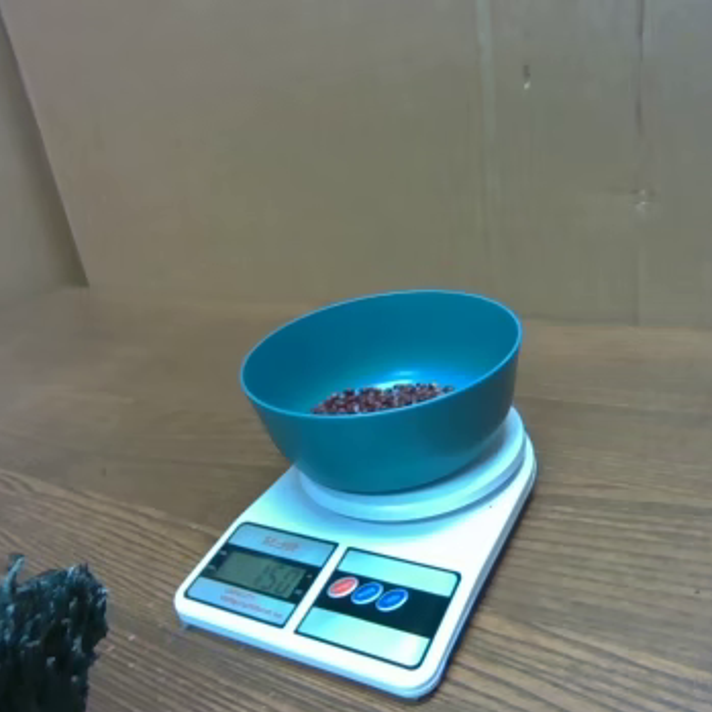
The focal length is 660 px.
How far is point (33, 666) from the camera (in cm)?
8.0
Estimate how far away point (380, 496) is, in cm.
36.0
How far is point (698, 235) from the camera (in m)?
0.569
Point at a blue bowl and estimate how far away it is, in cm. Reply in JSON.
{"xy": [439, 337], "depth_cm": 46.2}
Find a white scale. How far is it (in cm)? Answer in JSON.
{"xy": [339, 580], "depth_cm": 34.0}
